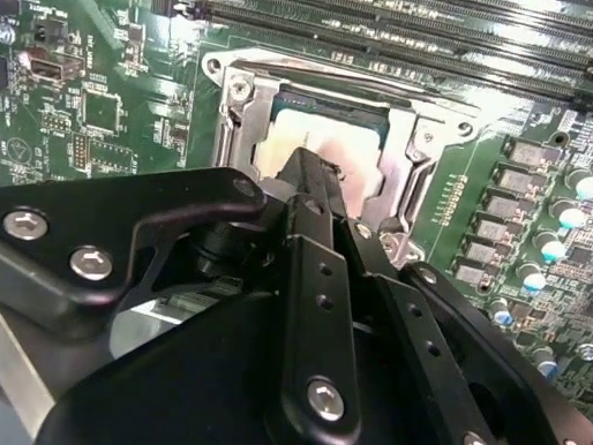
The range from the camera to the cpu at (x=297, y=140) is 17 centimeters.
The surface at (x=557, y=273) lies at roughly 19 centimeters from the camera.
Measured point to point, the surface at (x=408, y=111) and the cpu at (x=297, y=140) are 4 centimeters apart.
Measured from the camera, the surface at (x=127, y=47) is 17 centimeters away.
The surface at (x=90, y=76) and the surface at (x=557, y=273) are 20 centimeters apart.
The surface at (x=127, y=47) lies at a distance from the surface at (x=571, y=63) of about 16 centimeters.
